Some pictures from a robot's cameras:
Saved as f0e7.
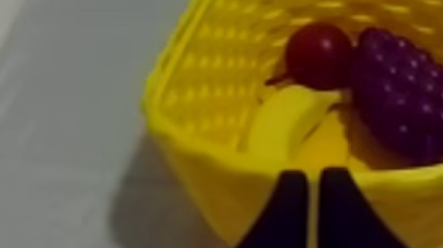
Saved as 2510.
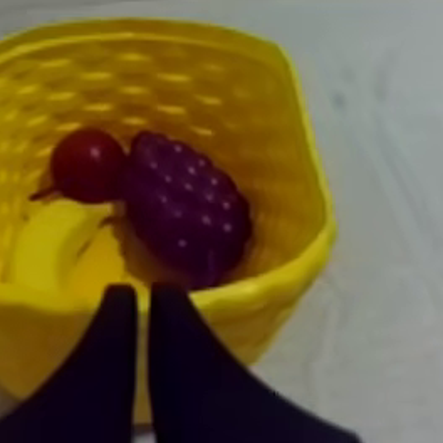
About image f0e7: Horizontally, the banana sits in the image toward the right.
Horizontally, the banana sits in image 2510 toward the left.
